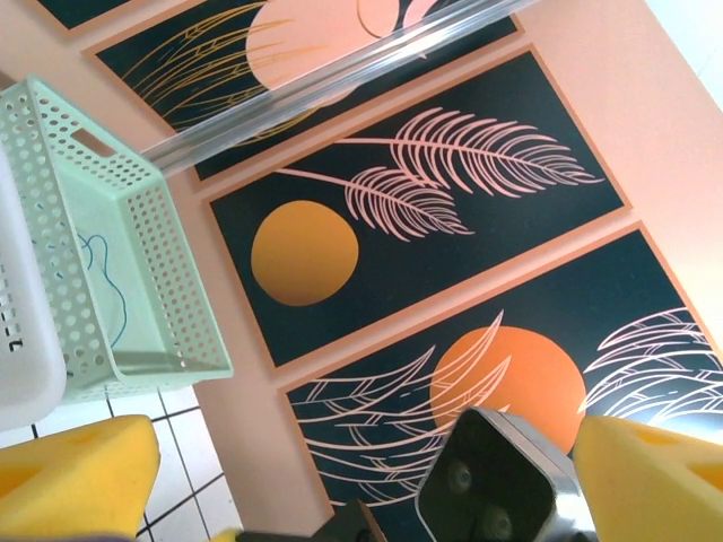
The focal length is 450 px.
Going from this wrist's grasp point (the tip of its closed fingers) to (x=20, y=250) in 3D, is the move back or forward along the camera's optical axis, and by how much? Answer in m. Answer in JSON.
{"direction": "forward", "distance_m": 0.201}

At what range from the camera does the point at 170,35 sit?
1.879 ft

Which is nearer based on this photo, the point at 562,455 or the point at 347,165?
the point at 562,455

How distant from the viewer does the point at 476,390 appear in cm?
67.9

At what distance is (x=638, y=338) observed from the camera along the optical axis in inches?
26.13

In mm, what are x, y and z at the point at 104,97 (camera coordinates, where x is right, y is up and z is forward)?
(-356, 246, 619)

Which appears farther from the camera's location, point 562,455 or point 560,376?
point 560,376

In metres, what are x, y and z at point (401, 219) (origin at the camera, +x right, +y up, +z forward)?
(0.069, 0.088, 0.735)

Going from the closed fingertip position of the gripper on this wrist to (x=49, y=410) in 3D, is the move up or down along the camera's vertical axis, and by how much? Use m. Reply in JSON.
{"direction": "down", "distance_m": 0.047}

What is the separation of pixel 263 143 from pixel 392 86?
0.806ft

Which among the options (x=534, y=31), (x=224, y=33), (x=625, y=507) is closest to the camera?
(x=625, y=507)

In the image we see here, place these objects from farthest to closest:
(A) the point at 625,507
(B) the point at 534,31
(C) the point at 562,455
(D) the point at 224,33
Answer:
(B) the point at 534,31 → (D) the point at 224,33 → (C) the point at 562,455 → (A) the point at 625,507

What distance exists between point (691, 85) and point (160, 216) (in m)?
0.866

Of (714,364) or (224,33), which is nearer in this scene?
(224,33)

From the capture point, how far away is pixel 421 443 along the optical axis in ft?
2.213

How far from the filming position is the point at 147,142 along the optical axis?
0.745 metres

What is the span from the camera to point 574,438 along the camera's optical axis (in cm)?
65.2

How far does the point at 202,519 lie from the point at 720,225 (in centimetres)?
84.3

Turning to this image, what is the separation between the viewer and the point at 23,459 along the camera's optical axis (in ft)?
0.236

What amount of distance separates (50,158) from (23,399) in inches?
10.57

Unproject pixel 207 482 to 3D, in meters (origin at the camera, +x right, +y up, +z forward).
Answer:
(-0.201, -0.276, 0.586)

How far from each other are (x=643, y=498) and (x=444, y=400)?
63.4 centimetres

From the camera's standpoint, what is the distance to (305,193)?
760 mm

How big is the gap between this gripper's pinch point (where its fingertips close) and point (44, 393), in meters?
0.256

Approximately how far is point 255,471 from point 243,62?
626 mm

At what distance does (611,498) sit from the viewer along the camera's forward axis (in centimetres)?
8.1

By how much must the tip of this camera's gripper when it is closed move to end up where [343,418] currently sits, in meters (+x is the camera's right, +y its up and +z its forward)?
(-0.025, -0.191, 0.599)
